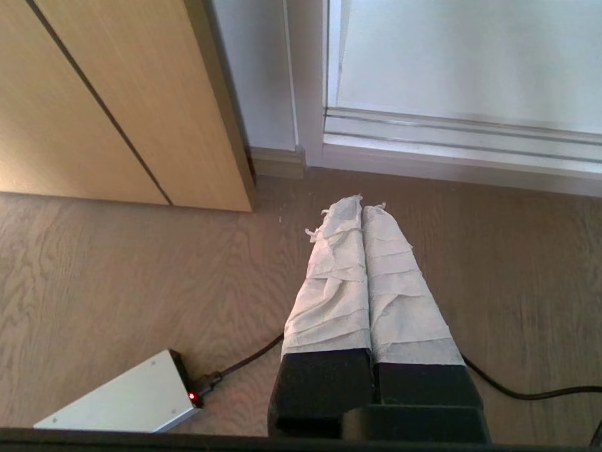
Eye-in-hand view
**Question:** Which sits closer to the camera, point (x=538, y=67) or point (x=227, y=76), in this frame?
**Answer:** Point (x=227, y=76).

**Question:** What's the distance to point (x=57, y=403) from the camera position (inches)?
**Answer:** Approx. 26.0 inches.

**Question:** Using depth, how far is point (x=538, y=67) from point (x=184, y=127) (inches)?
**Answer:** Approx. 29.4 inches.

**Question:** Looking at this photo, is point (x=184, y=127) or point (x=506, y=147) farther from where the picture was taken?
**Answer:** Point (x=506, y=147).

